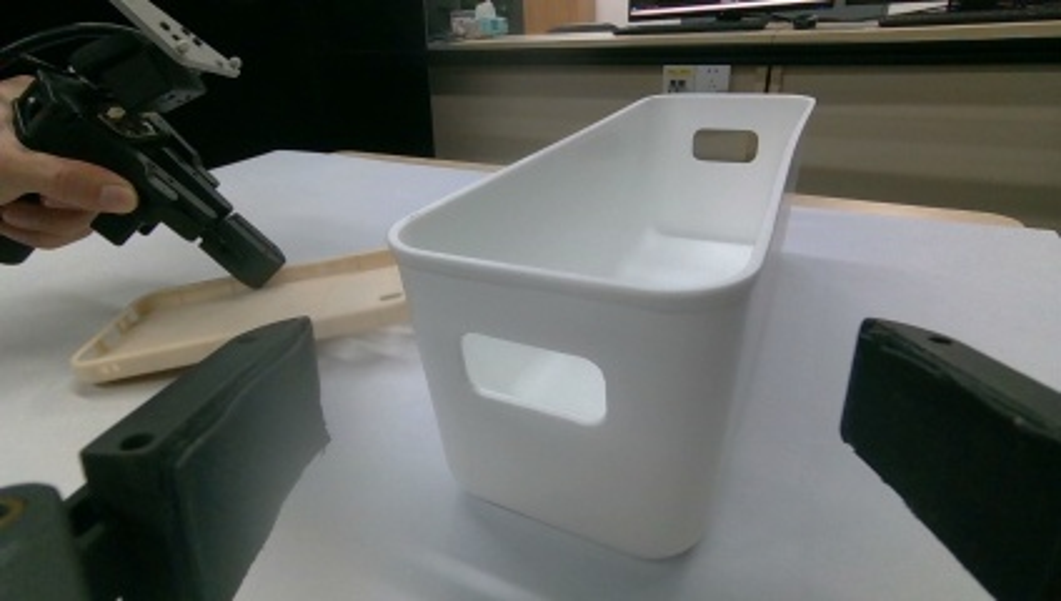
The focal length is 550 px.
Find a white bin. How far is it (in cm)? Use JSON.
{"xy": [609, 321], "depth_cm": 11.8}
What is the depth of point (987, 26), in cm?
104.5
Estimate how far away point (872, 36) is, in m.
1.02
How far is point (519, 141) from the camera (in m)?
1.75
